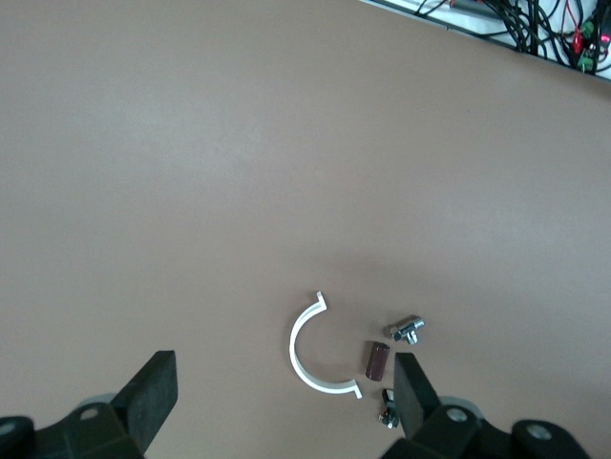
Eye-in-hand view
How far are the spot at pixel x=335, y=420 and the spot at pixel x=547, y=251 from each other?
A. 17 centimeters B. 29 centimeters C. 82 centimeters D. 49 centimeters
D. 49 centimeters
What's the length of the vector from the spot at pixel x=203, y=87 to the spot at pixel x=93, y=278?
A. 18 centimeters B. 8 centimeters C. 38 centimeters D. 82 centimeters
C. 38 centimeters
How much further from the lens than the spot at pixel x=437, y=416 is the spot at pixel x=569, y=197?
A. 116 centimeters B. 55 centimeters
B. 55 centimeters
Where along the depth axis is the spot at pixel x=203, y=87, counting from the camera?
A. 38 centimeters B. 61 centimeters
B. 61 centimeters
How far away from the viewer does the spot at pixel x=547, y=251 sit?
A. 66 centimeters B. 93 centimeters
A. 66 centimeters
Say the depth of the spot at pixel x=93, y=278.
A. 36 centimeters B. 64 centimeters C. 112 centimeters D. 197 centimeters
B. 64 centimeters
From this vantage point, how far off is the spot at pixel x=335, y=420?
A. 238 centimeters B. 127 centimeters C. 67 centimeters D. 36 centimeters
C. 67 centimeters
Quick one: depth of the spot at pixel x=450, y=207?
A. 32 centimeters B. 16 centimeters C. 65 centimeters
C. 65 centimeters
